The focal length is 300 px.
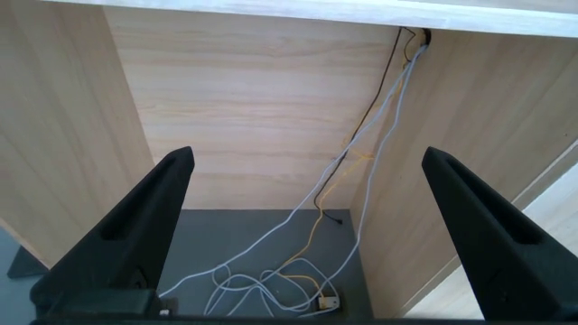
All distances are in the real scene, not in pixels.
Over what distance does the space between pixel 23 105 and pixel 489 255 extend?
618mm

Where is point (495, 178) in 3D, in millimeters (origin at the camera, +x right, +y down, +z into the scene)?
(361, 14, 517)

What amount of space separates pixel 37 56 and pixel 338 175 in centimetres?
87.3

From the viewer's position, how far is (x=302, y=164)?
1.042 meters

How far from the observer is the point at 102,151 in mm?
677

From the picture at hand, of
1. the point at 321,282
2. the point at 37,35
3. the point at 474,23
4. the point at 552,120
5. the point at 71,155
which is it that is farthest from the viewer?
the point at 321,282

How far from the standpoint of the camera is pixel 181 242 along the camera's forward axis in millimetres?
1085

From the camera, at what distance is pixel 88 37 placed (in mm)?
607

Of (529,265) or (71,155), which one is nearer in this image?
(529,265)

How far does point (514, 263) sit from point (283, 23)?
29.08 inches

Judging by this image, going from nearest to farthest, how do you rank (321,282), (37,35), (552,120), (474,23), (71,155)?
(474,23)
(552,120)
(37,35)
(71,155)
(321,282)

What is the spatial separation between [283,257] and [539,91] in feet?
2.842

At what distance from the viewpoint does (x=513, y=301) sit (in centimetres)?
7.9

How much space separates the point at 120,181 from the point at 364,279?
0.846 meters

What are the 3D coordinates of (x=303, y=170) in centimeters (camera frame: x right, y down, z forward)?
(5.4, 0.0, 106.5)

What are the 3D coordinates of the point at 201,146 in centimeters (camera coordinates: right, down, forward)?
(-27.9, -7.6, 95.6)

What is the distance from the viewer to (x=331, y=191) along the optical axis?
115.4cm

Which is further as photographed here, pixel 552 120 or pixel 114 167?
pixel 114 167

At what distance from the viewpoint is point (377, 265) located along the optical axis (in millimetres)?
974

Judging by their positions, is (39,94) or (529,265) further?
(39,94)

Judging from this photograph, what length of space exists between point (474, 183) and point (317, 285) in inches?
39.84

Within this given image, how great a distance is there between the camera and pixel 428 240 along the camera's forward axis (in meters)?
0.702

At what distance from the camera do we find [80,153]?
1.993 ft
